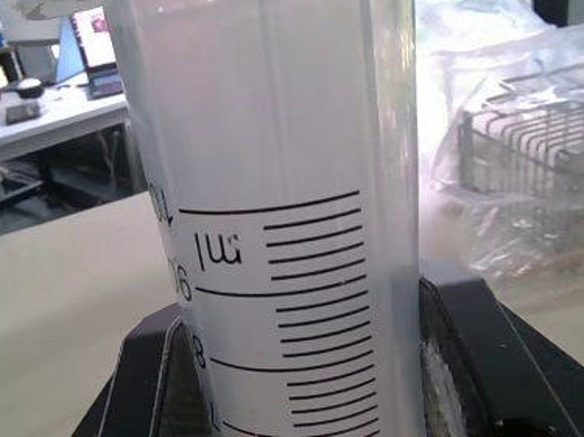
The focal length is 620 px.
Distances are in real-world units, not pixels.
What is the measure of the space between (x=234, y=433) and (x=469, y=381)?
3.4cm

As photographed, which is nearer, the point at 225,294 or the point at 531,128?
the point at 225,294

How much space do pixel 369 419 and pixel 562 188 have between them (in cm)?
33.5

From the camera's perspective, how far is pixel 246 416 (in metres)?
0.079

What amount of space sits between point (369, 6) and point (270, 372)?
0.144ft

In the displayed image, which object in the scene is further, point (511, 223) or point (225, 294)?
point (511, 223)

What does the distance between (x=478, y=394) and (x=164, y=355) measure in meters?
0.038

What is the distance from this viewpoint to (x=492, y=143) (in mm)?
434

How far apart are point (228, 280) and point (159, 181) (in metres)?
0.015

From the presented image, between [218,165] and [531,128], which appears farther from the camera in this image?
[531,128]

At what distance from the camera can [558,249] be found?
376 mm

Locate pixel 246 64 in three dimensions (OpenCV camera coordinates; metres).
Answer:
(-0.005, -0.016, 0.067)

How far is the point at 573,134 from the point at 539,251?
73mm

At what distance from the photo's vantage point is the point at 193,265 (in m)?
0.075

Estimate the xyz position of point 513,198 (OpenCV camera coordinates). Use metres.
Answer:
(0.138, -0.012, 0.397)

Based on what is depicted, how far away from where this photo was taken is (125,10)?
7.0 centimetres

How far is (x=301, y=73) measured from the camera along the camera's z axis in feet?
0.223

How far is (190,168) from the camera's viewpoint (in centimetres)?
7.1

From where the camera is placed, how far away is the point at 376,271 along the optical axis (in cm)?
7.5

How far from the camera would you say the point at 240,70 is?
0.221ft

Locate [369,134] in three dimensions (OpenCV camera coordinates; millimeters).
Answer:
(9, -9, 72)
